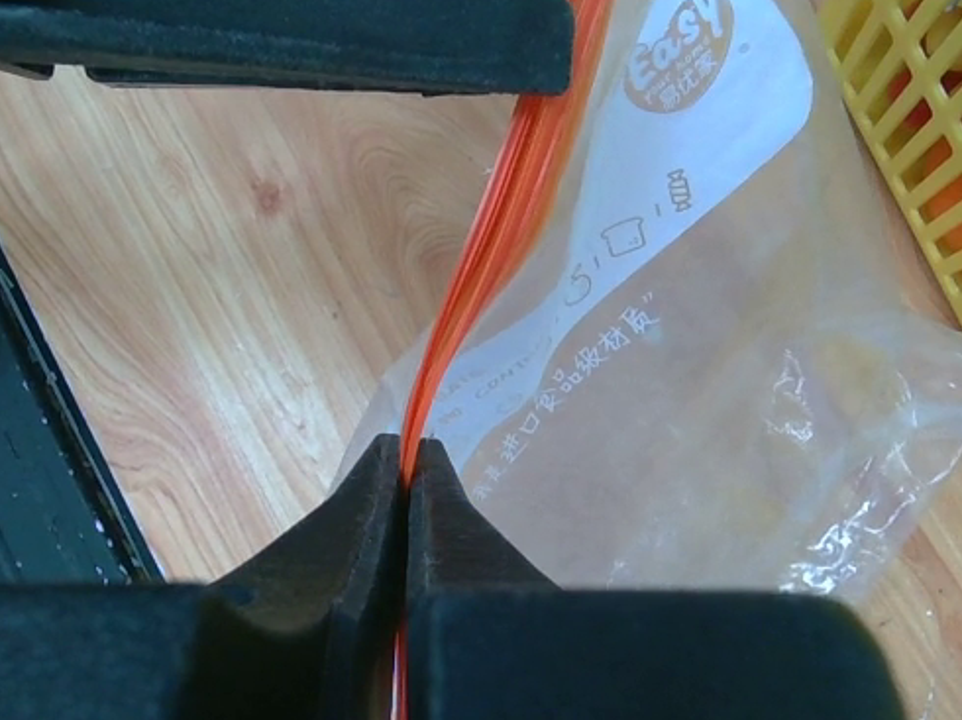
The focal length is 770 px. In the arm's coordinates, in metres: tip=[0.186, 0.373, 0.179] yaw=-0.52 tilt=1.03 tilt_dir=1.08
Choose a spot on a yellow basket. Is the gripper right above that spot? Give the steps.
Yellow basket: pixel (947, 14)
Spot straight below the gripper: (450, 470)
Error right in the image ~ 0.157 m
Error up in the image ~ 0.136 m
Image right, in the arm's axes = (cos(yaw), sin(yaw)) = (cos(-0.52), sin(-0.52)) = (0.868, -0.497)
Image up, in the arm's axes = (-sin(yaw), cos(yaw)) = (0.497, 0.868)
Move = error right * image right + error up * image up = 0.157 * (0.868, -0.497) + 0.136 * (0.497, 0.868) = (0.204, 0.040) m
Goal = tip + move = (0.186, 0.373) + (0.204, 0.040) = (0.390, 0.413) m
Distance to move = sqrt(0.204**2 + 0.040**2) = 0.208 m
Lined up (within 0.02 m)? 0.208 >= 0.02, so no
